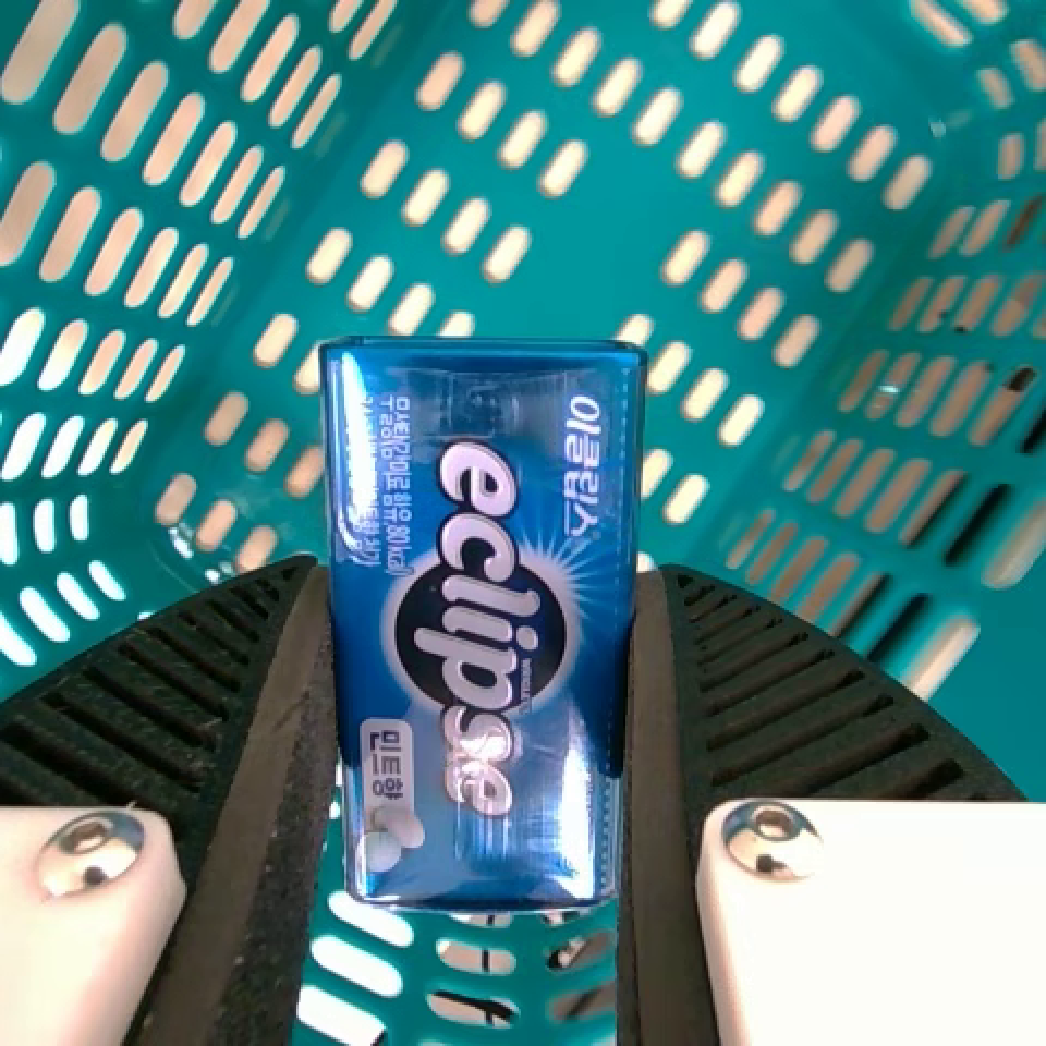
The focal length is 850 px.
the blue box real width (inches): 1.5
length of the blue box (inches): 3.0
the basket vs the blue box farther: basket
